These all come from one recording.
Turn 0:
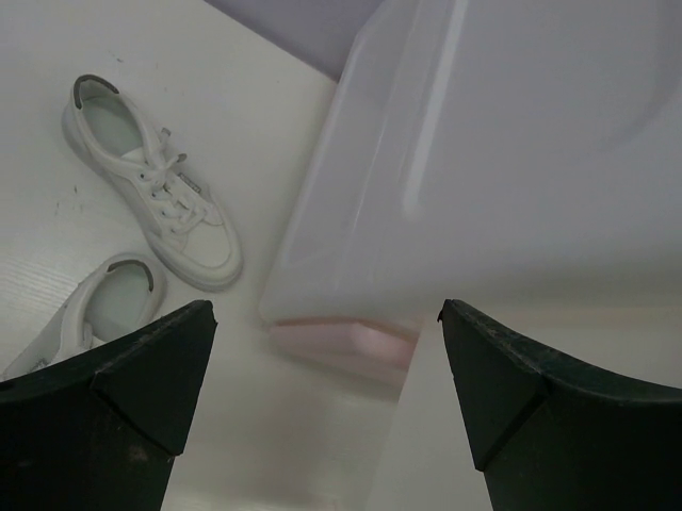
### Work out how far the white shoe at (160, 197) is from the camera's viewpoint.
15.6 inches

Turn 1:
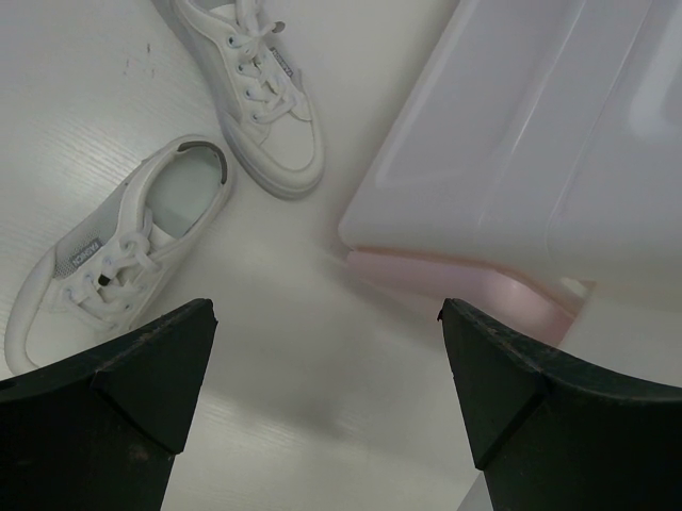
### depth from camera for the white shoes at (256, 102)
13.3 inches

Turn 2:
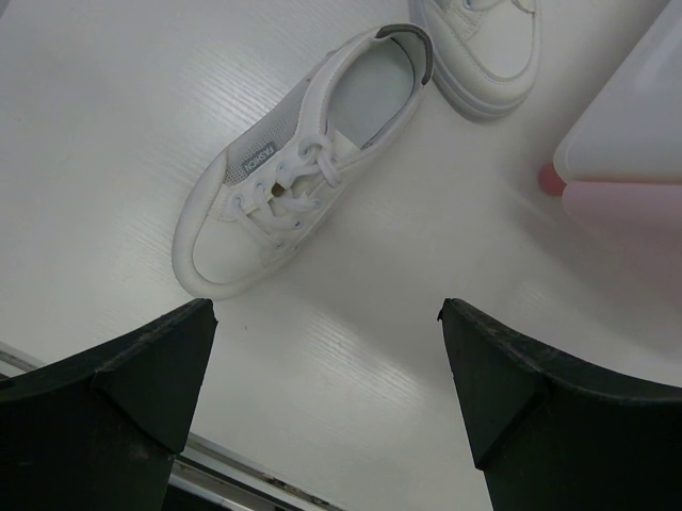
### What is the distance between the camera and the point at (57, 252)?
12.5 inches

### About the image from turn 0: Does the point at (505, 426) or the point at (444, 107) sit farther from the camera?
The point at (444, 107)

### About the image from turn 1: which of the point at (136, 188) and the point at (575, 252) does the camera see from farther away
The point at (136, 188)

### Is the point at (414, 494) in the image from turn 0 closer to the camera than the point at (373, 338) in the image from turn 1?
Yep

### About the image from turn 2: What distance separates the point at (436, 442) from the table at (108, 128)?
15.4 inches

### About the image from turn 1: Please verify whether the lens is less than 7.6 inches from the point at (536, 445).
Yep

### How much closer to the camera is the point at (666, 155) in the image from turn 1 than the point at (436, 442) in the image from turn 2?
10.3 inches

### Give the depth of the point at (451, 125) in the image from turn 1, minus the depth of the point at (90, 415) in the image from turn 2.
7.8 inches

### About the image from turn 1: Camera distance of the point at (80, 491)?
3.0 inches

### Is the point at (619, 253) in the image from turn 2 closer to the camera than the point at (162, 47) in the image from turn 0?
Yep

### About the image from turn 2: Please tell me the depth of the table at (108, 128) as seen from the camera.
12.0 inches

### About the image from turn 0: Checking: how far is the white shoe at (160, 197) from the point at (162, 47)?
8.6 inches

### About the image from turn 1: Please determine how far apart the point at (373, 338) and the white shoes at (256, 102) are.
10.8 inches

